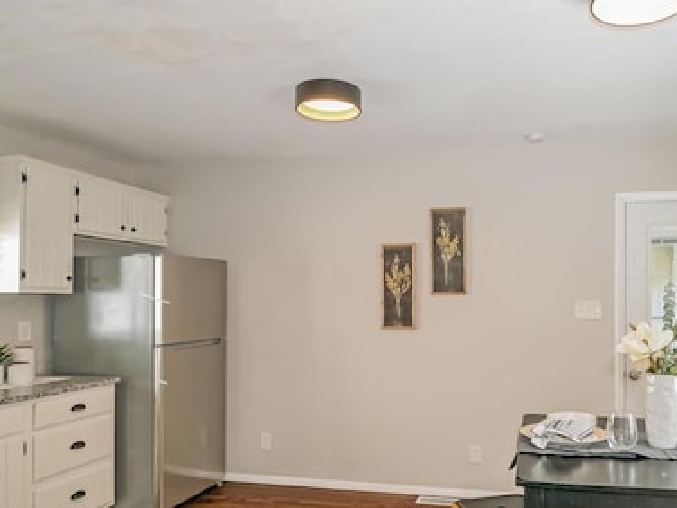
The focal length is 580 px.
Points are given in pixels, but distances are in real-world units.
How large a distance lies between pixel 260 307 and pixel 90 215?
49.5 inches

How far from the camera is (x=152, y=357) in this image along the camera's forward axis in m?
3.76

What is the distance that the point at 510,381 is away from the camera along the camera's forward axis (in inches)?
150

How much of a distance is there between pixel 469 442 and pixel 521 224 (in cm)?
154

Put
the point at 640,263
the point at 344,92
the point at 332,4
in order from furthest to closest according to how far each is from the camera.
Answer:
the point at 640,263
the point at 344,92
the point at 332,4

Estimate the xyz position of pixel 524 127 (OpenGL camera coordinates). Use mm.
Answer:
(1137, 770, -3470)

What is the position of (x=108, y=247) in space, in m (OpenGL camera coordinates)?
(-1.63, 0.03, -4.50)

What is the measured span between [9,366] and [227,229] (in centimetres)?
166

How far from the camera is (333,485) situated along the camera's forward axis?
4.15 metres

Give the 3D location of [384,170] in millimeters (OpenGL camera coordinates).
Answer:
(341, 591, -4194)

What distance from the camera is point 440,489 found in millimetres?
3901

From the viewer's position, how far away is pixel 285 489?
13.7 feet

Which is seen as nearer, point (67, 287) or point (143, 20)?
point (143, 20)

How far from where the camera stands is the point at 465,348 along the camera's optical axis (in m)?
3.93

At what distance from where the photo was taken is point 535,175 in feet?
12.6

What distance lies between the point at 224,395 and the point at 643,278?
3062 mm

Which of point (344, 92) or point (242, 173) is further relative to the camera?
point (242, 173)

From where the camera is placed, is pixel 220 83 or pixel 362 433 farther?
pixel 362 433

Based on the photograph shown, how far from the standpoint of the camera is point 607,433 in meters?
1.84

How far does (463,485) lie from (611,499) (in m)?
2.48

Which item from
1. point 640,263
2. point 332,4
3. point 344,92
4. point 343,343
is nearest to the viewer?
point 332,4

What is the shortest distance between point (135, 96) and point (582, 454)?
2731mm

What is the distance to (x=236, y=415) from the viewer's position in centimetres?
444
